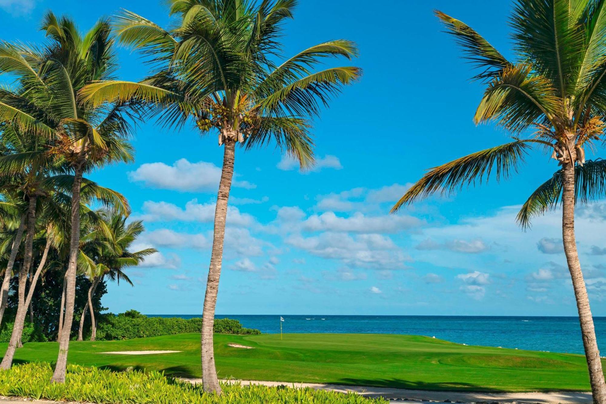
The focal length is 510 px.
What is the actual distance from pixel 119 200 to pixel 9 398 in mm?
6644

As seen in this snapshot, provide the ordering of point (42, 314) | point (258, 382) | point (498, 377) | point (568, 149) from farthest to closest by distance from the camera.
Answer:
point (42, 314)
point (498, 377)
point (258, 382)
point (568, 149)

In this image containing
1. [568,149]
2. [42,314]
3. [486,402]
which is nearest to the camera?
[568,149]

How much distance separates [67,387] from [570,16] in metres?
13.9

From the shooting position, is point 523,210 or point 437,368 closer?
point 523,210

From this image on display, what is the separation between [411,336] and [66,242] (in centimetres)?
3352

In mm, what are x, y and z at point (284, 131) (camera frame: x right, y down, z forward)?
(-460, -1802, 12953)

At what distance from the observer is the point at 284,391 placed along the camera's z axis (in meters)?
10.9

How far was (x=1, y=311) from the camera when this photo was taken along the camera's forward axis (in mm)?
21266

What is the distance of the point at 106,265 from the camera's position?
132 feet

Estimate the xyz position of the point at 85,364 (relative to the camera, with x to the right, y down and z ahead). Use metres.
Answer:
(-8.31, 6.20, 19.42)

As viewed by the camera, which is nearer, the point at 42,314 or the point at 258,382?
the point at 258,382

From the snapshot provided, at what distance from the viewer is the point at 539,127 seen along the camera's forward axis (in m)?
11.2

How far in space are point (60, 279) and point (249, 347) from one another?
19.5 meters

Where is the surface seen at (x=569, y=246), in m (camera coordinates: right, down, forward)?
(5.61, 0.94, 10.68)

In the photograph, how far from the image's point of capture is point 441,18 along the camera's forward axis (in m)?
11.6

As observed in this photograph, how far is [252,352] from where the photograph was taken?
1037 inches

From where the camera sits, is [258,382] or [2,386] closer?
[2,386]

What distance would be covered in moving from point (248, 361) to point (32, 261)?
24381 mm

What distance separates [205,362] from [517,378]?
13.0 m

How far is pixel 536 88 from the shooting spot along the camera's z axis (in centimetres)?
1053

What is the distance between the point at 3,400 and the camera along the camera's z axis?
39.5ft

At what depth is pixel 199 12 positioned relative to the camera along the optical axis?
35.3 feet
